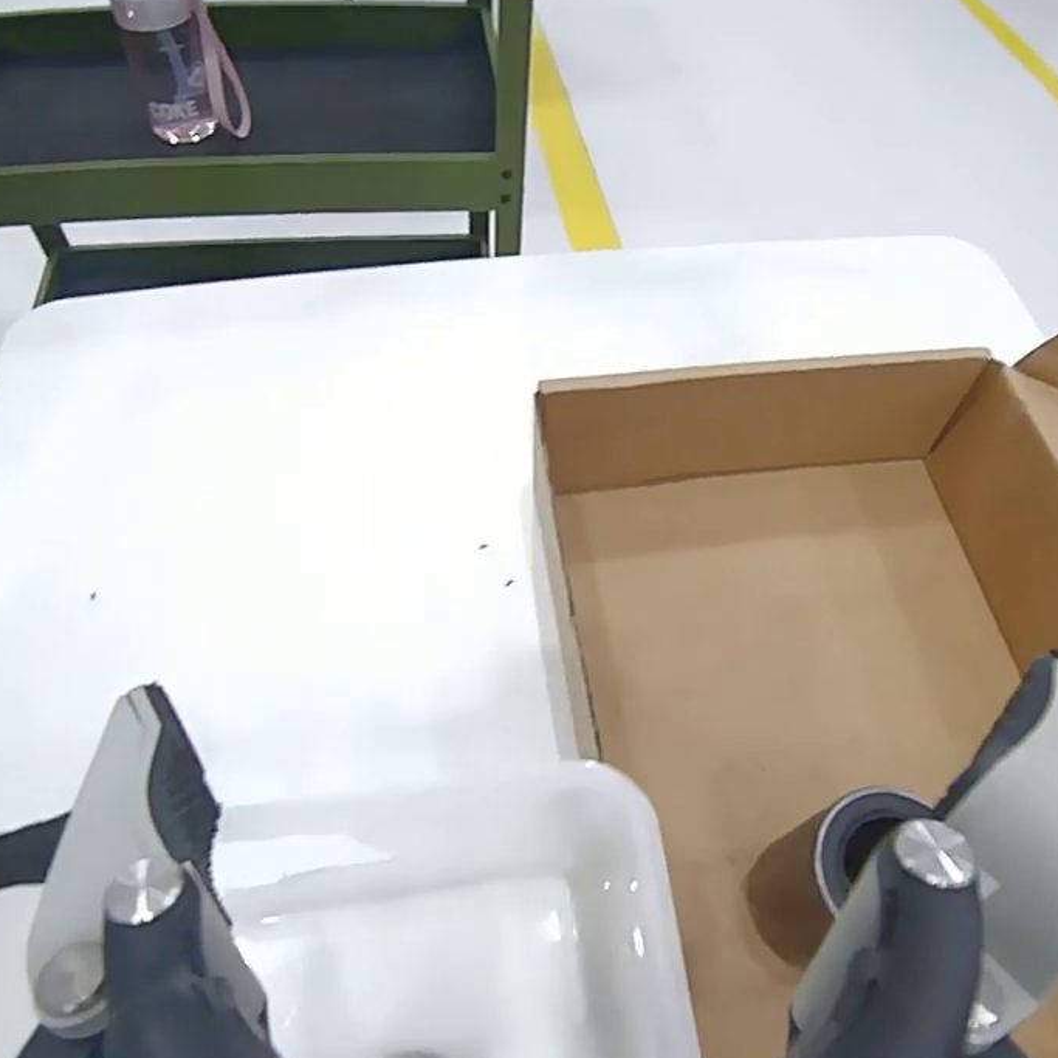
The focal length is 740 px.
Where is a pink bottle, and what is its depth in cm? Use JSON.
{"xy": [182, 67], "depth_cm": 73.2}
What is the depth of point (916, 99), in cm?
164.1
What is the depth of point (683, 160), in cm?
147.7
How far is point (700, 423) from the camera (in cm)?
33.0
